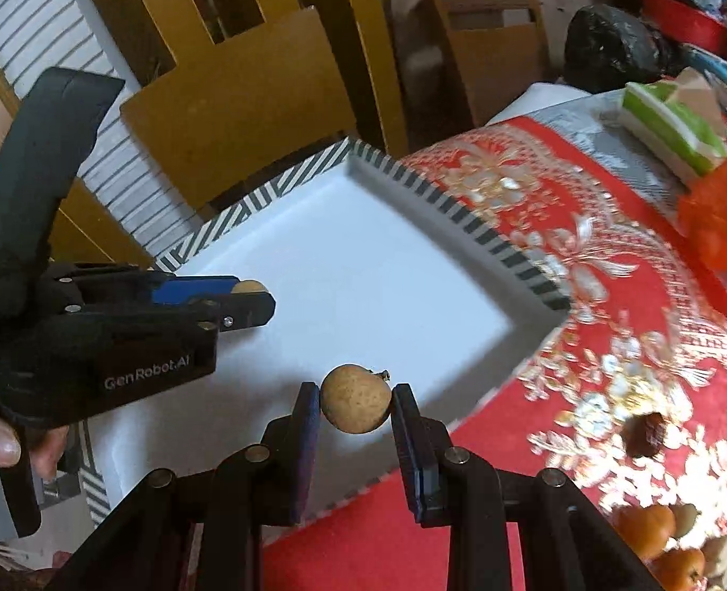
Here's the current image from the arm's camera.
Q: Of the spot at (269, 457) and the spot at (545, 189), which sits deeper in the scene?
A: the spot at (545, 189)
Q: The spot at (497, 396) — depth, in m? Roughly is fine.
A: 0.17 m
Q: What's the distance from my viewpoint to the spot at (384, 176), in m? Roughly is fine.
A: 0.25 m
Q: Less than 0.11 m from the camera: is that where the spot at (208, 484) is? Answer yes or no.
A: yes
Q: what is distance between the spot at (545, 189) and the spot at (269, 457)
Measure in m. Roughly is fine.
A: 0.28 m
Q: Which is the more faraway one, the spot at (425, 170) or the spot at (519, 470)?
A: the spot at (425, 170)
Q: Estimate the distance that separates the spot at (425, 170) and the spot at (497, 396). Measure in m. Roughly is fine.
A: 0.20 m
